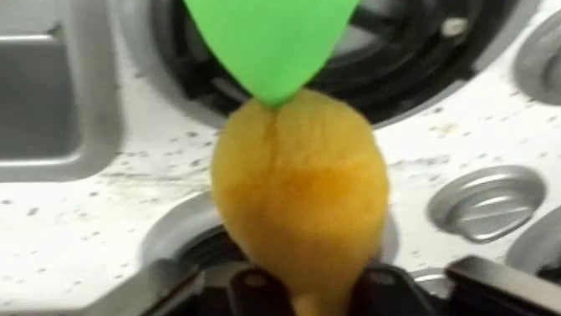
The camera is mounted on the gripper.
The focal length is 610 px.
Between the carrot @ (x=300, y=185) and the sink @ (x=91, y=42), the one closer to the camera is the carrot.
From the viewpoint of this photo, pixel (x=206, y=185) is 0.274m away.
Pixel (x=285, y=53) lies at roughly 0.133m from the camera.
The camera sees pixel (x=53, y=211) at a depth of 0.276m.
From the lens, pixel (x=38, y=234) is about 0.291m away.
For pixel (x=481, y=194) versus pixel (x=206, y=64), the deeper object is pixel (x=481, y=194).
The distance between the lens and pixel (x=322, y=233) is 0.133m.
